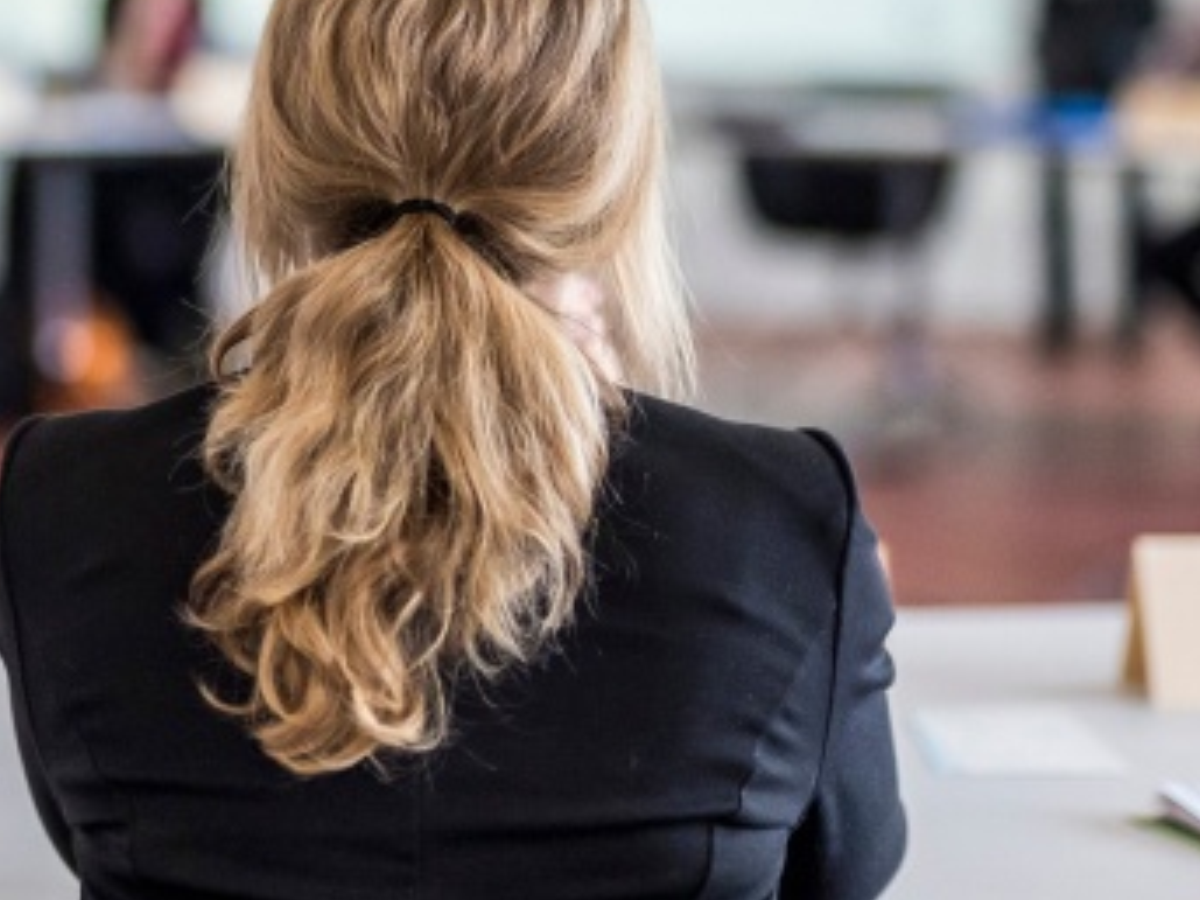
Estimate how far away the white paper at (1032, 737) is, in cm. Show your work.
Edges: (918, 741), (1103, 741)
Physical size ≈ 12.6 cm
Size in pixels = 1103 - 918 = 185 px
Focal length ≈ 2800 px
Depth = focal length * physical size / size in pixels = 2800 * 12.6 / 185 = 190.7 cm
